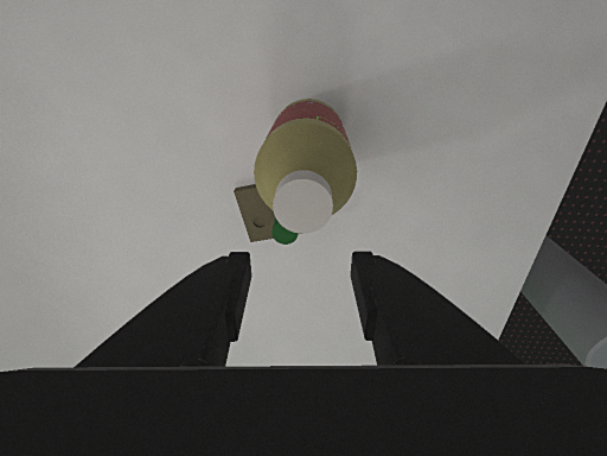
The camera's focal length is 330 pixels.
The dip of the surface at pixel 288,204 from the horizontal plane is 0°.
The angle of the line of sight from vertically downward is 29°.
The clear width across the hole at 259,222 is 1.3 cm.
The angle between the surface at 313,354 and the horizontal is 0°.
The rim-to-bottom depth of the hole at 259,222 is 0.3 cm.
